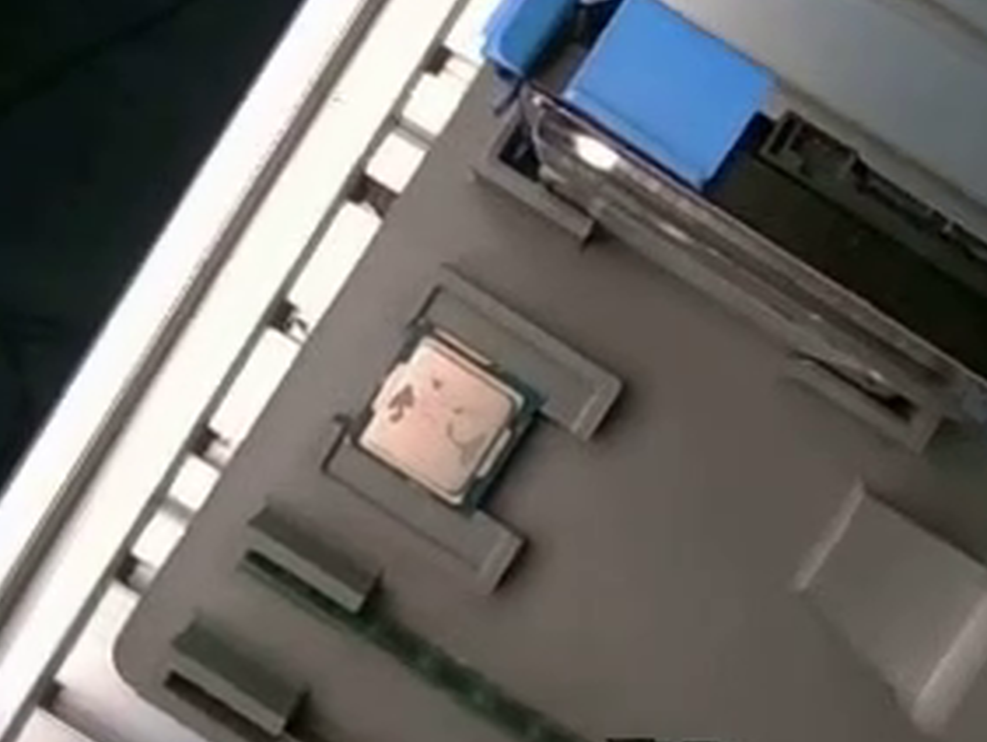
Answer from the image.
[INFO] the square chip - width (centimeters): 3.6
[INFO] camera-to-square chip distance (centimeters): 34.8
